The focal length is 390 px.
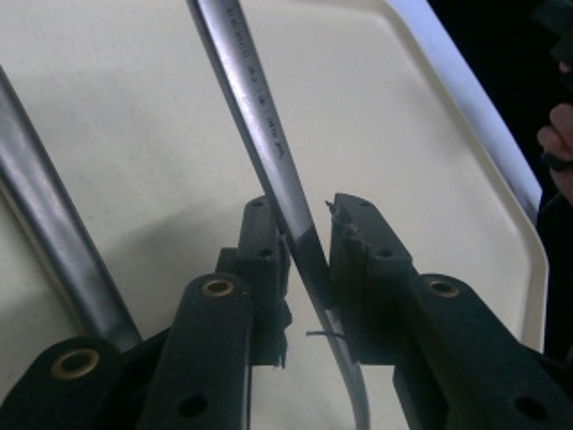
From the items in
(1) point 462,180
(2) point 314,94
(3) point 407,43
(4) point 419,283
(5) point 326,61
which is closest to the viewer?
(4) point 419,283

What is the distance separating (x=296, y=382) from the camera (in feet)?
0.398

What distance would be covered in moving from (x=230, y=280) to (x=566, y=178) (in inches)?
16.53

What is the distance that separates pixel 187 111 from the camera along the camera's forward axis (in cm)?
13.6

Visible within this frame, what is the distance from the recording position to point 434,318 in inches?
2.51

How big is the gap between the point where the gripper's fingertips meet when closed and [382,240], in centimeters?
3.5

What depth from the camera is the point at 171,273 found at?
0.107m

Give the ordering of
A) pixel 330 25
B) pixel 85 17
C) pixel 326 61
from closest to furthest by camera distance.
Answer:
1. pixel 85 17
2. pixel 326 61
3. pixel 330 25

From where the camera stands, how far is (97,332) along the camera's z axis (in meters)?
0.084

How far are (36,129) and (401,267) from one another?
0.095 m

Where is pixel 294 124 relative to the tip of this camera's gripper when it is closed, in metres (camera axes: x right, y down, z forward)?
(-0.001, -0.049, 0.066)

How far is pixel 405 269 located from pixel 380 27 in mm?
308

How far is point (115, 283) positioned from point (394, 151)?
0.198 metres

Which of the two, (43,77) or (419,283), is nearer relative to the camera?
(419,283)

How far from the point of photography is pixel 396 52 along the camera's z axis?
0.331 m

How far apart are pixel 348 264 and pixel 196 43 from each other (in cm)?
11.6

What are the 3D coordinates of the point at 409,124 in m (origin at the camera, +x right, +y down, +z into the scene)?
(0.088, -0.065, 0.283)

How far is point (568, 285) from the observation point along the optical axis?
40.6 cm

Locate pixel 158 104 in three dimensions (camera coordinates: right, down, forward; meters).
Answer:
(-0.043, -0.037, 0.128)

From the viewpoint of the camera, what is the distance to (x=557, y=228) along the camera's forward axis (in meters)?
0.405

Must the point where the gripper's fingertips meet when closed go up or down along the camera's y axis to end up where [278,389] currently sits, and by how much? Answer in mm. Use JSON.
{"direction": "down", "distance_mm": 44}

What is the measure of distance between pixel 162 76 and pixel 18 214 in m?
0.072

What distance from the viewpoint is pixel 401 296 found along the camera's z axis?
7.6 centimetres

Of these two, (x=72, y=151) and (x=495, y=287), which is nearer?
(x=72, y=151)

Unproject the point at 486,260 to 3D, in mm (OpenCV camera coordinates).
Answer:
(141, 32, 279)

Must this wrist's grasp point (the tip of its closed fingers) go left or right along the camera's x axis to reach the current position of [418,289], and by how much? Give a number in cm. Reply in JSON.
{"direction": "right", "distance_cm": 1.9}

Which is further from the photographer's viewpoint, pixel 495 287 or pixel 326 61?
pixel 495 287
